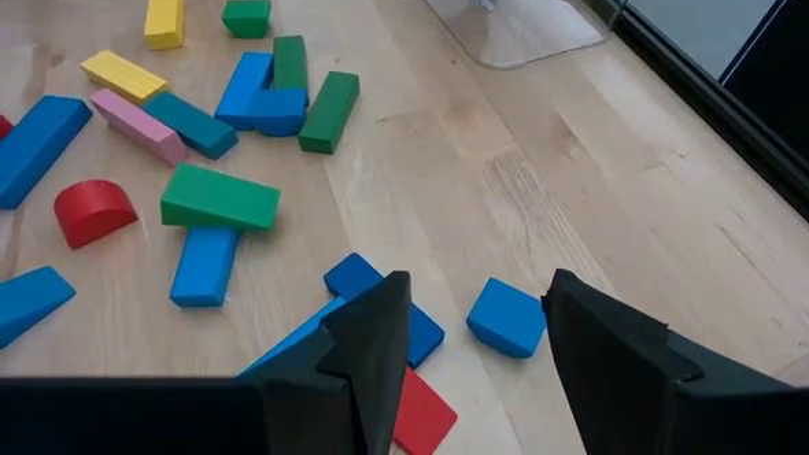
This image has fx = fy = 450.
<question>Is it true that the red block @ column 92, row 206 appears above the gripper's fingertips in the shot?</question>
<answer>Yes</answer>
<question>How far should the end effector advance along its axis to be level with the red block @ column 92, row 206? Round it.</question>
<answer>Approx. 15 cm</answer>
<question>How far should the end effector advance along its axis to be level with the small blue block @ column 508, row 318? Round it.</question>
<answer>Approx. 10 cm</answer>
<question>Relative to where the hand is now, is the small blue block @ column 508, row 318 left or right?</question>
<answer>Right</answer>
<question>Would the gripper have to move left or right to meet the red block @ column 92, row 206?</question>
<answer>Left</answer>
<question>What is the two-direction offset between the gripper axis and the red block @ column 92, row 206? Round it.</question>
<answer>Left 22 cm, down 3 cm</answer>
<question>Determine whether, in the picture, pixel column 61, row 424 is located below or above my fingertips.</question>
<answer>Below</answer>
